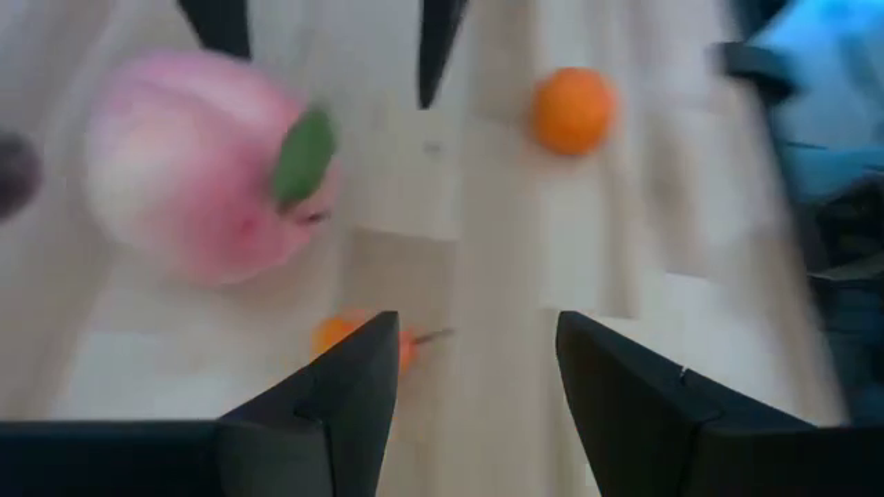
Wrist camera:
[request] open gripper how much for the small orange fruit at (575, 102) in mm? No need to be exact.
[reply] 42 mm
